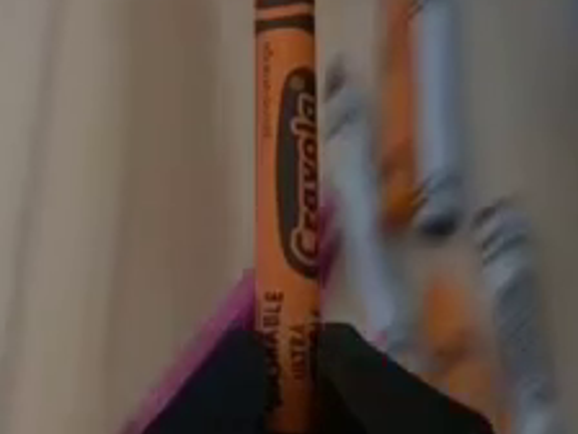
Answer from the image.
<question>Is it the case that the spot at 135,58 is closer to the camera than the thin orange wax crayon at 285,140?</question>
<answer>nope</answer>
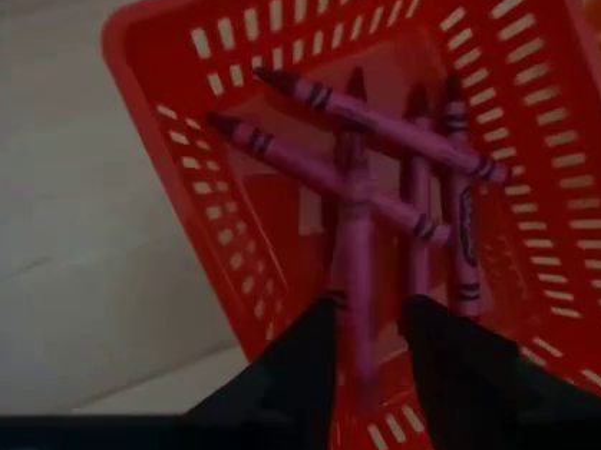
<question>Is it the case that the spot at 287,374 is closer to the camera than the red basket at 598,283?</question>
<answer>yep</answer>
